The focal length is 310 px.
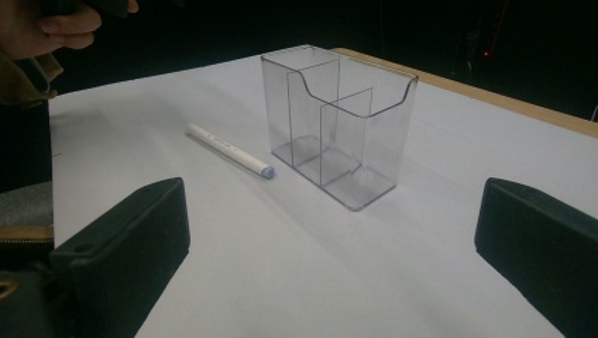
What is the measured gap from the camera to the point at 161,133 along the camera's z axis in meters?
0.37

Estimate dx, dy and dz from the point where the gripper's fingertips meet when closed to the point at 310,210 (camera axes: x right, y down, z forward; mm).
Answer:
(2, 26, 145)

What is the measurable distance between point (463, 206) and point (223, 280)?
0.655ft

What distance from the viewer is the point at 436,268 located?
0.21 metres

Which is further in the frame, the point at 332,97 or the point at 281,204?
the point at 332,97

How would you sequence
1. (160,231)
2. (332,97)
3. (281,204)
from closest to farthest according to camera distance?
(160,231), (281,204), (332,97)

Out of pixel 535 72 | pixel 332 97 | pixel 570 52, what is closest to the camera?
pixel 332 97

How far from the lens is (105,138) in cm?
36.3

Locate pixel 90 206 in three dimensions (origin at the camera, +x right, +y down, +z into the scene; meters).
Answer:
(-0.180, 0.032, 0.264)

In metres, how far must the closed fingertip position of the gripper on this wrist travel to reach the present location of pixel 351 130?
0.11

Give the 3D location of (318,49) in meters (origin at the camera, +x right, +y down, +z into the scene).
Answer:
(0.019, -0.115, 0.293)

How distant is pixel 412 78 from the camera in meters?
0.23

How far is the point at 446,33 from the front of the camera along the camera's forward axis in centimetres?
181.6

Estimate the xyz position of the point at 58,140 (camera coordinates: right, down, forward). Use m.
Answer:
(-0.284, -0.036, 0.360)

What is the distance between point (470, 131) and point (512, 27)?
6.550ft

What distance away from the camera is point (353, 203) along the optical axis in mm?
256

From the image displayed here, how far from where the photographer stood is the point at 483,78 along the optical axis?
2002mm

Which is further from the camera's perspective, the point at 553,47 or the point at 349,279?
the point at 553,47

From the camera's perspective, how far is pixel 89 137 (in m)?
0.36

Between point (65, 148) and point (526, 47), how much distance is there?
223.4 centimetres

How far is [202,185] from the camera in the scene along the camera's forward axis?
0.29m

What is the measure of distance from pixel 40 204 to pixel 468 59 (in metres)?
2.52

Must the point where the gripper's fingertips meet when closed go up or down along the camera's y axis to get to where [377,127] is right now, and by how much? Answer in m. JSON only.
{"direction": "up", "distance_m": 0.038}

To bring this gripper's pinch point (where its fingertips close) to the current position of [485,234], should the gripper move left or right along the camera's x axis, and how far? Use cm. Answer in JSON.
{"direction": "right", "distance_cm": 4.1}

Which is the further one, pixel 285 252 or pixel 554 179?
pixel 554 179

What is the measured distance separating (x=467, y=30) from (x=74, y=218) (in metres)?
2.25
